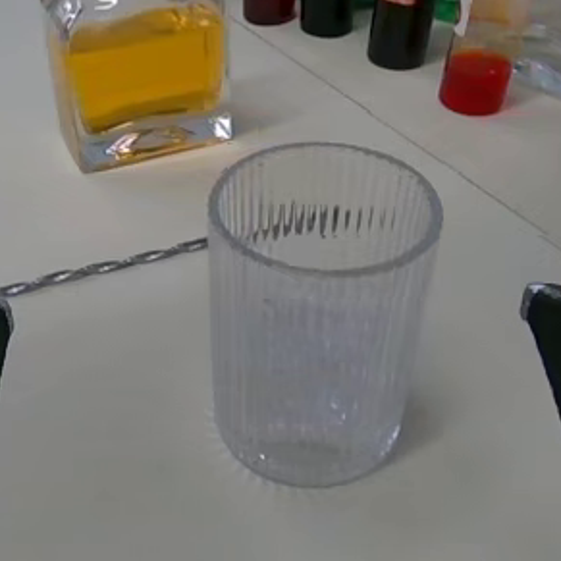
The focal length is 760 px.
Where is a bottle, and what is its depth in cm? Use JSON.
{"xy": [133, 29], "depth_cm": 38.3}
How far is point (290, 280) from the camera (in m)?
0.200
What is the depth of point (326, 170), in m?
0.252
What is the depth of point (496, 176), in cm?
40.0
